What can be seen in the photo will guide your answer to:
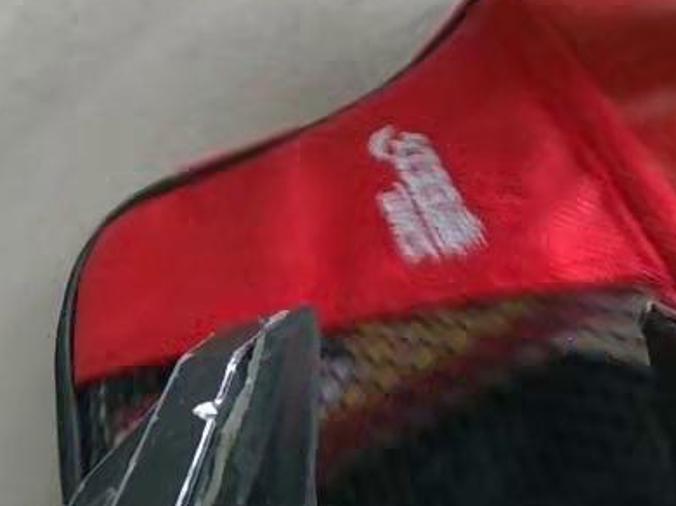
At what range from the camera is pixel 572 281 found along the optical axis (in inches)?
4.43

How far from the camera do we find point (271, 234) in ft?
0.470

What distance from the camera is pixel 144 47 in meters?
0.214

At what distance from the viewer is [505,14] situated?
145mm

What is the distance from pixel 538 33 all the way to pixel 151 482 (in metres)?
0.116

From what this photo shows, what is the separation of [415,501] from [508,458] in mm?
18

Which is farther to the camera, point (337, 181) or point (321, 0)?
point (321, 0)

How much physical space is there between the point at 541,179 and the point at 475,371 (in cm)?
3.8

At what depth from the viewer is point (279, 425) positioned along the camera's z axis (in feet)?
0.242

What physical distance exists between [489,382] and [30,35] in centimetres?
20.0

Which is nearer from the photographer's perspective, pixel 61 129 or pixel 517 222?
pixel 517 222

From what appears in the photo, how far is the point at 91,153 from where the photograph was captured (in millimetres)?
202

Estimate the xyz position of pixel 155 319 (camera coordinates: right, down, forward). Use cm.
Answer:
(-3.7, 1.4, 14.4)

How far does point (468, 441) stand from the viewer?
0.115 metres

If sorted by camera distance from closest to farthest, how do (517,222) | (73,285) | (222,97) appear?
(517,222)
(73,285)
(222,97)

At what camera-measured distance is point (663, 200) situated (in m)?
0.113

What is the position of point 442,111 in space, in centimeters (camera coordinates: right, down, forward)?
(2.2, -3.0, 14.2)

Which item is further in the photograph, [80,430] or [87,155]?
[87,155]

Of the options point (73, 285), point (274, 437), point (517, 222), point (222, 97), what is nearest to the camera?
point (274, 437)

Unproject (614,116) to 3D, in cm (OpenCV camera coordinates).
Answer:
(5.2, -2.6, 12.4)

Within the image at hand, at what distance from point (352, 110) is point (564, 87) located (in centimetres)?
4.6

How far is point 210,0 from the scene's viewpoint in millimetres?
214
